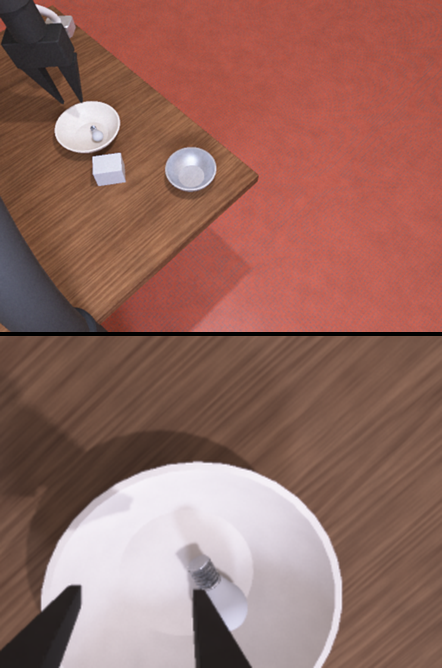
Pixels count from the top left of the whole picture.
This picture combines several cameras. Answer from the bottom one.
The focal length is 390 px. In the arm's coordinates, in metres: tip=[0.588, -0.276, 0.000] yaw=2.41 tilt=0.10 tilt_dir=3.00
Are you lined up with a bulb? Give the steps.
Bulb: at (220, 591)
Spot straight below the gripper: (139, 521)
Offset right in the image ~ 0.037 m
Offset up in the image ~ -0.028 m
Image right, in the arm's axes = (cos(yaw), sin(yaw)) = (cos(2.41), sin(2.41)) = (-0.744, 0.668)
Image up, in the arm's axes = (-sin(yaw), cos(yaw)) = (-0.668, -0.744)
Move = offset right * image right + offset up * image up = 0.037 * (-0.744, 0.668) + (-0.028) * (-0.668, -0.744) = (-0.009, 0.046) m
New position = tip + move = (0.588, -0.276) + (-0.009, 0.046) = (0.579, -0.230) m
Distance to move = sqrt((-0.009)**2 + 0.046**2) = 0.047 m
Lined up (within 0.02 m)? 0.047 >= 0.02, so no
